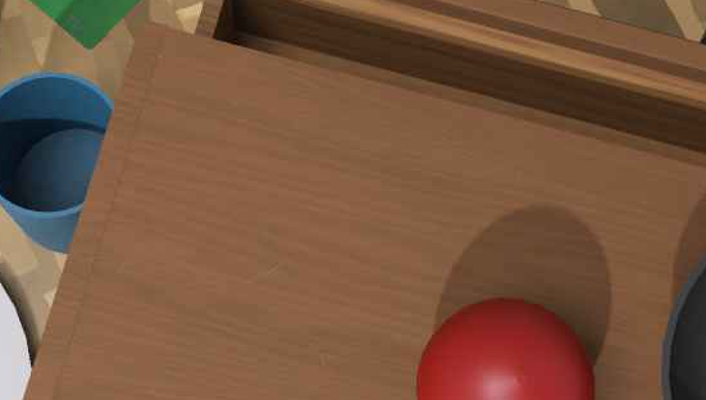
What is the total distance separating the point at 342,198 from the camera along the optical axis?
53.7 centimetres

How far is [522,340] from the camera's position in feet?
1.53

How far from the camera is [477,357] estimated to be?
0.47m

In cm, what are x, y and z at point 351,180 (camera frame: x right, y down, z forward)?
(0.0, -0.8, 53.9)

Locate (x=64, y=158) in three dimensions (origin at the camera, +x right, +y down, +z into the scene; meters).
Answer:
(-0.181, -0.026, 0.842)

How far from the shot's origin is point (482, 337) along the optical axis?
0.47 meters

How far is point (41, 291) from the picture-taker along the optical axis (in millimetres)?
827

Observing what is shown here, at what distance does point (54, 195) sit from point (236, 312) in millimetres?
346

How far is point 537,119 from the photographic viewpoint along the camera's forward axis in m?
0.65

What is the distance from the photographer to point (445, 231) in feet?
1.76

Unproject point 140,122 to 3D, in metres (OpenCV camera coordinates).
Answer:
(-0.085, -0.031, 0.538)

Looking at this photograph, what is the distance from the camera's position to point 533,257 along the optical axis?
21.12 inches

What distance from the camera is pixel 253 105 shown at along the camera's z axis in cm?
54.3

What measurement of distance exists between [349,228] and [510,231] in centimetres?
6.5
